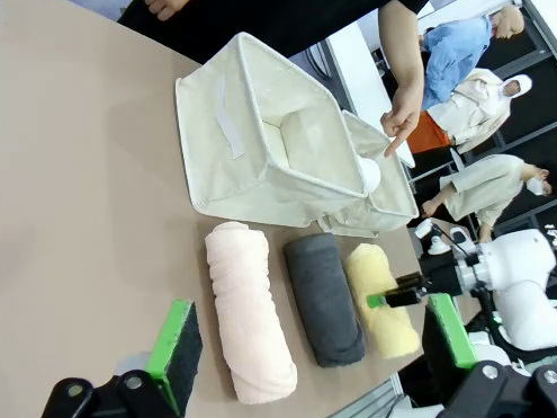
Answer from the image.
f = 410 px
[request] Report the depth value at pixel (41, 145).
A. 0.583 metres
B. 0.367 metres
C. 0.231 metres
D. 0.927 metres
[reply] B
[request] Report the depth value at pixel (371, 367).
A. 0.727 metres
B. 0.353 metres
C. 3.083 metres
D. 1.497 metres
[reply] A
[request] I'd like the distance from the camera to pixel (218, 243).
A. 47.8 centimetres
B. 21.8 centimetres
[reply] A
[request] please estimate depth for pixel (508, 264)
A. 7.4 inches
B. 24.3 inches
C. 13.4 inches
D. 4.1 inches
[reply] B
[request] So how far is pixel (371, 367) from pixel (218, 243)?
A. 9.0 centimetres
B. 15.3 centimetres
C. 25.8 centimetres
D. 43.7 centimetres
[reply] D
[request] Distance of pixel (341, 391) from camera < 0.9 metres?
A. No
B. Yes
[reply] B
